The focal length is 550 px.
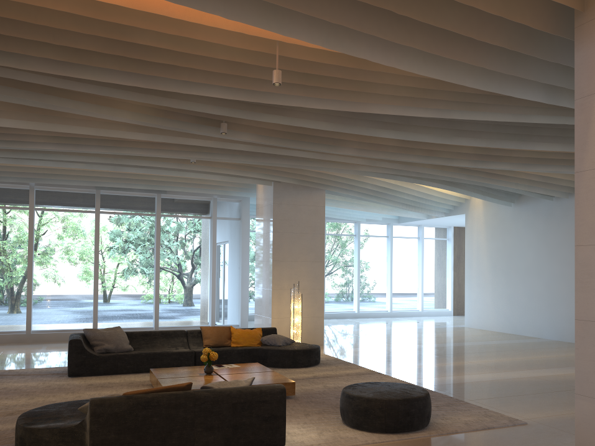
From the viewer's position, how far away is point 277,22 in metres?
4.45

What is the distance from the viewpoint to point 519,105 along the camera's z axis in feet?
21.8

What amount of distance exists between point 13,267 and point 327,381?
8281 mm

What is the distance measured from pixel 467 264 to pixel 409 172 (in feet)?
23.8

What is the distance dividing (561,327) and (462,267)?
8.28 metres

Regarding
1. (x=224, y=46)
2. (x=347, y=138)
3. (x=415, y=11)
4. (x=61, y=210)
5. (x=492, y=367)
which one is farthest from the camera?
(x=61, y=210)

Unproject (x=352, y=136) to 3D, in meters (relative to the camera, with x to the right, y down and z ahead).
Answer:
(0.84, -1.33, 8.56)

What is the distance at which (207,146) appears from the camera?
922cm

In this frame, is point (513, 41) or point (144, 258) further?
point (144, 258)

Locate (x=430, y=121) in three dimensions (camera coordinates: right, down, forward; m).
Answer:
(1.85, -1.40, 7.68)

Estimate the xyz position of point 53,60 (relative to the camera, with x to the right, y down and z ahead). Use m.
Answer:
(-2.33, -1.55, 5.49)

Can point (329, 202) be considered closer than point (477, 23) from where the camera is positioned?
No

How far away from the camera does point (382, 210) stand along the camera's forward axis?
17.2 meters

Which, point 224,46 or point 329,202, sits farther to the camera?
point 329,202

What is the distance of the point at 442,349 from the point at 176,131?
720cm

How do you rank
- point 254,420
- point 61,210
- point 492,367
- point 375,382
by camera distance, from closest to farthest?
point 254,420, point 375,382, point 492,367, point 61,210

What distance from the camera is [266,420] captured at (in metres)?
4.84

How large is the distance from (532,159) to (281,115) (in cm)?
506

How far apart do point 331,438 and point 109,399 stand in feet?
6.93

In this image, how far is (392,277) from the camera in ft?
66.5

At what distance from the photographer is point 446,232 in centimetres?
2159

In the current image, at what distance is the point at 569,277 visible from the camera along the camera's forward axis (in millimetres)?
13120

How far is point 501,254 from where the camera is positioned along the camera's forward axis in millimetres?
15367
